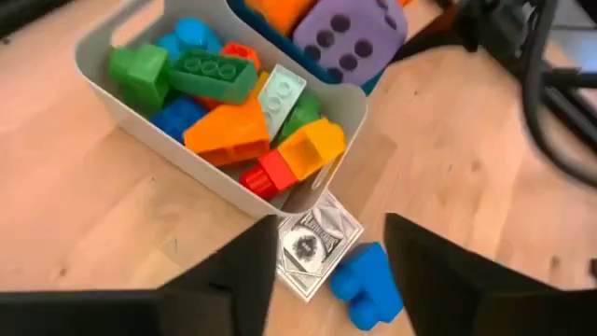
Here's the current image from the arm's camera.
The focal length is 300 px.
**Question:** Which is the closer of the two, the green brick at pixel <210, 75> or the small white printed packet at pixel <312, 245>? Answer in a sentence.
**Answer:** Between the green brick at pixel <210, 75> and the small white printed packet at pixel <312, 245>, the one more in the foreground is the green brick.

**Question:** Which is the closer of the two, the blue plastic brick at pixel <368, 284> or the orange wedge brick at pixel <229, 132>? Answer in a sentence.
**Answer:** Between the blue plastic brick at pixel <368, 284> and the orange wedge brick at pixel <229, 132>, the one more in the foreground is the orange wedge brick.

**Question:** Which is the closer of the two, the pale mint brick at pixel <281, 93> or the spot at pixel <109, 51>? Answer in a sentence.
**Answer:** Between the pale mint brick at pixel <281, 93> and the spot at pixel <109, 51>, the one more in the foreground is the spot at pixel <109, 51>.

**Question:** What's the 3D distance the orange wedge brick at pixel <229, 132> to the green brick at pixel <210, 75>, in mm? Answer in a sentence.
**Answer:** The real-world distance between the orange wedge brick at pixel <229, 132> and the green brick at pixel <210, 75> is approximately 45 mm.

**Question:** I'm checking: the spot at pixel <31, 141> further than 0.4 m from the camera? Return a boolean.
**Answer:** False

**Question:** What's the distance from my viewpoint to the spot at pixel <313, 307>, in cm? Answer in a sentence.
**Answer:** The camera sees the spot at pixel <313, 307> at a depth of 27.9 cm.

